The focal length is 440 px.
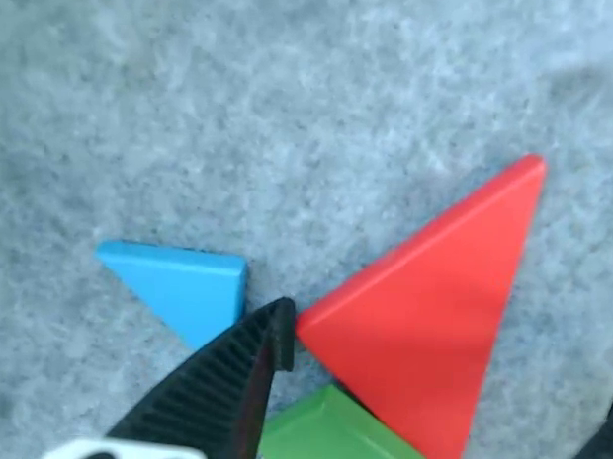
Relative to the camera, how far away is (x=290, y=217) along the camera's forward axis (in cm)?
10.6

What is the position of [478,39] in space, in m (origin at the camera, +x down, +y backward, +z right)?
(-0.038, -0.088, 0.034)

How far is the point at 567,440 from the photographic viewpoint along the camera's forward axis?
124 mm

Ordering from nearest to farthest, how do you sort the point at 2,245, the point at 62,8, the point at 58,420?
the point at 62,8 → the point at 2,245 → the point at 58,420

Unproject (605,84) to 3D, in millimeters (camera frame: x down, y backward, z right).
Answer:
(-30, -89, 61)

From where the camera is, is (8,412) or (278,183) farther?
(8,412)

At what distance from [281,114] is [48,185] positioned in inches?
2.29

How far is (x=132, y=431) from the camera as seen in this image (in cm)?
7.8

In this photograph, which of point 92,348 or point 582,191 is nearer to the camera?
point 582,191

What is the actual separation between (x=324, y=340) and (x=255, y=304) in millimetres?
21

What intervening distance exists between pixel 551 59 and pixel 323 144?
0.05 m

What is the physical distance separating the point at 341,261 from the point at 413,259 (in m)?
0.02

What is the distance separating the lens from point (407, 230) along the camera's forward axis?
10.4 centimetres

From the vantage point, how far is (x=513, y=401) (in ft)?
0.39

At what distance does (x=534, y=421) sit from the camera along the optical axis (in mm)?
122

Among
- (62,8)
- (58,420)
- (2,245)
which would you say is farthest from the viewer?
(58,420)

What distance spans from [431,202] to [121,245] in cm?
7.4

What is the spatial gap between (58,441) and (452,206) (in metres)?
0.14

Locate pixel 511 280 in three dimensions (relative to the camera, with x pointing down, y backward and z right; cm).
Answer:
(1.1, -9.6, 4.5)

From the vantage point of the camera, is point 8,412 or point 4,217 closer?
point 4,217

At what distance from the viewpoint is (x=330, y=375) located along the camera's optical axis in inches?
4.80

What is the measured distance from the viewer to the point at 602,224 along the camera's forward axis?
0.326 ft

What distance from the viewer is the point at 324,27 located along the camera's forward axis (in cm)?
9.0
